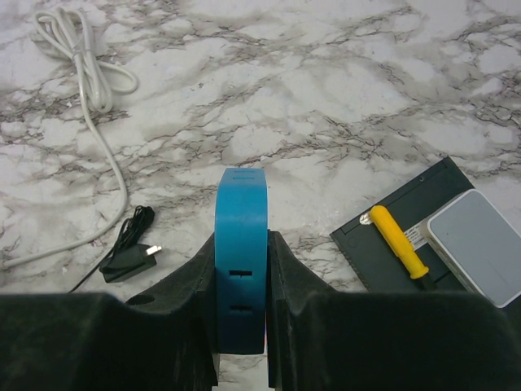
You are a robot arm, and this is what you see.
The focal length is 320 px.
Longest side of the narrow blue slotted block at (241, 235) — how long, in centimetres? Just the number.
6.6
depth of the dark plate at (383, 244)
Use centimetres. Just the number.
34.2
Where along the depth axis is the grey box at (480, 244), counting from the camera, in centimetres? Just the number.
31.2
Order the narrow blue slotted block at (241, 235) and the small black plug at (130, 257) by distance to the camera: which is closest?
narrow blue slotted block
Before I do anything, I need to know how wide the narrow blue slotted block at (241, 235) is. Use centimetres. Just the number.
1.6
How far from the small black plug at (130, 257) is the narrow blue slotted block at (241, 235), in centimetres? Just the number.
29.6
